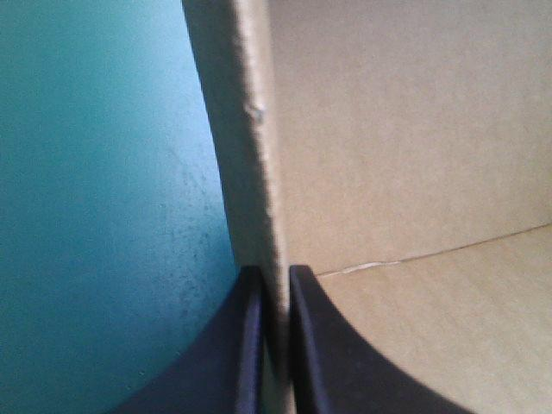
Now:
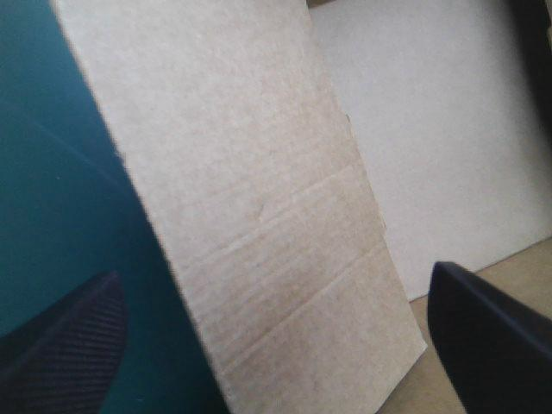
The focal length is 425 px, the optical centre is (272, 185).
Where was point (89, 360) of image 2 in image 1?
on the gripper
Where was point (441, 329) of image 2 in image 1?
on the gripper
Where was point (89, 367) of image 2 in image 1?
on the gripper
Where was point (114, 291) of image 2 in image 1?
on the gripper
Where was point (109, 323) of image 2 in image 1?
on the gripper
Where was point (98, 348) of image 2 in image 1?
on the gripper
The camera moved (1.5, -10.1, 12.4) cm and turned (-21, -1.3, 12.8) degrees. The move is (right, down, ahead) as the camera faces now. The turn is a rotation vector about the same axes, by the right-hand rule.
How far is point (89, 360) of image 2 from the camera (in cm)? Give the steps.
Same point in image 1: it moves with the camera, so can't triangulate
Depth by eye ≈ 9.9 cm
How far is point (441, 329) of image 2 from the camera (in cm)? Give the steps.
Same point in image 1: it moves with the camera, so can't triangulate
Depth by eye ≈ 11.2 cm
